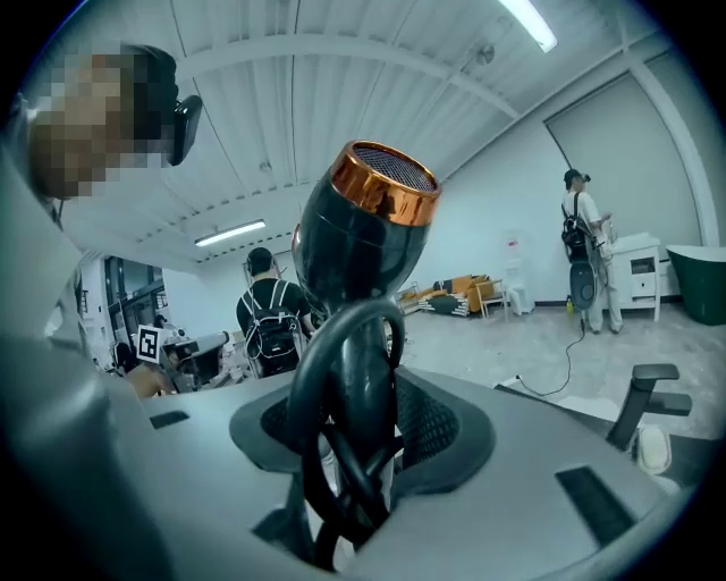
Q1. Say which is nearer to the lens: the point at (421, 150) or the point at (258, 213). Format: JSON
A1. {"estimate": "point at (421, 150)"}

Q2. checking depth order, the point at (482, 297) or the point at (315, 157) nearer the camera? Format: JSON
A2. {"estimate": "point at (315, 157)"}

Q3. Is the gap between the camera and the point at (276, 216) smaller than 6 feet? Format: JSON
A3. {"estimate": false}

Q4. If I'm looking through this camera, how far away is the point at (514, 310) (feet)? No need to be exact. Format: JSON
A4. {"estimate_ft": 7}

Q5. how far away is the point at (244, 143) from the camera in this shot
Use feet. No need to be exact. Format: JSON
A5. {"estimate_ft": 4}

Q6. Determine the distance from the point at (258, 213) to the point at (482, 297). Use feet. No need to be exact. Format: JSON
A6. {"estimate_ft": 13}

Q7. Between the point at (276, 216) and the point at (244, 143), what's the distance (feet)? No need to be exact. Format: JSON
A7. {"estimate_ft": 6}

